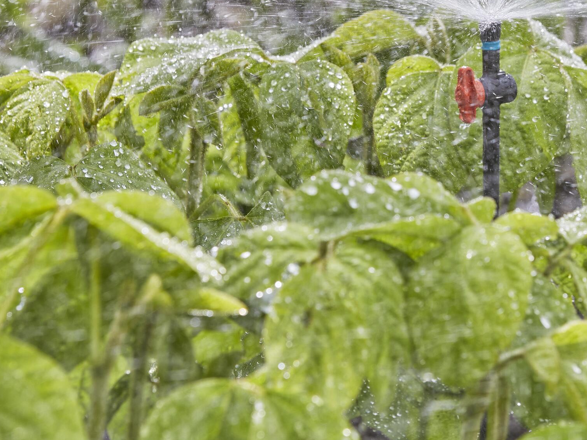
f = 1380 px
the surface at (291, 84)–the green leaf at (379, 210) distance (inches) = 8.5
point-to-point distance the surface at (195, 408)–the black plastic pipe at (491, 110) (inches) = 12.4
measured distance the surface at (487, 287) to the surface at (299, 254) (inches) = 2.9
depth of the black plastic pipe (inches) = 30.4
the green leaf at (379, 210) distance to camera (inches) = 21.5
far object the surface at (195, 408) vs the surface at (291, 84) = surface at (291, 84)
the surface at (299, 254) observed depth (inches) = 20.7
